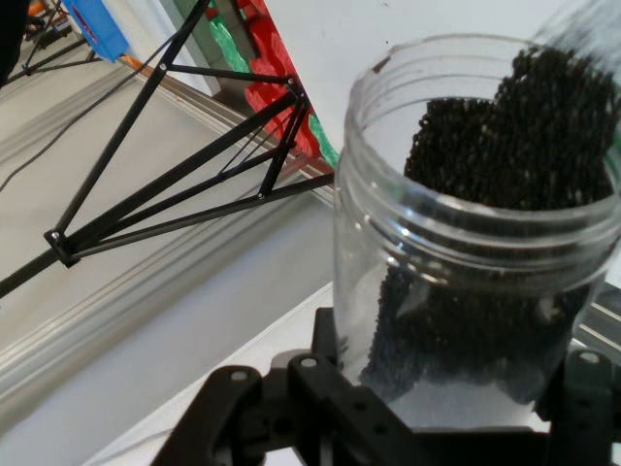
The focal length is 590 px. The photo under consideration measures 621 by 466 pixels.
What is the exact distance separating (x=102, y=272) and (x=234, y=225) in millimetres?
333

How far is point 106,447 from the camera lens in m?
0.885

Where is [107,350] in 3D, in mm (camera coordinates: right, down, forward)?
(-374, 217, 1087)

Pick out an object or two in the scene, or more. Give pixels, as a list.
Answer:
- jar (475, 233)

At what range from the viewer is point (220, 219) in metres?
1.156

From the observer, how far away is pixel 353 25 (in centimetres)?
58.0

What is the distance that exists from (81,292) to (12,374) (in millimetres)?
239

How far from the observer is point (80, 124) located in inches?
90.67

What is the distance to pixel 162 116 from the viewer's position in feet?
6.628

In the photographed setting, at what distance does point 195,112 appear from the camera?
1.839 meters

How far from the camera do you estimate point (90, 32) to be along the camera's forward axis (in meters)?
2.042

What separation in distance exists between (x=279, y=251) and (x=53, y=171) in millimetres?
1229

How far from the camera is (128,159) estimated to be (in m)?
1.832

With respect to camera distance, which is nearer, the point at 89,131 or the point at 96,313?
the point at 96,313

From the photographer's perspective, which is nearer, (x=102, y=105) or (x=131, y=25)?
(x=131, y=25)

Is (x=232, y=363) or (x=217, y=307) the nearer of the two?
(x=232, y=363)

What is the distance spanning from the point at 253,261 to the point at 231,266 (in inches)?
1.98

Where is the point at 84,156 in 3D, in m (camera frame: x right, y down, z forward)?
(-0.765, -0.259, 2.003)
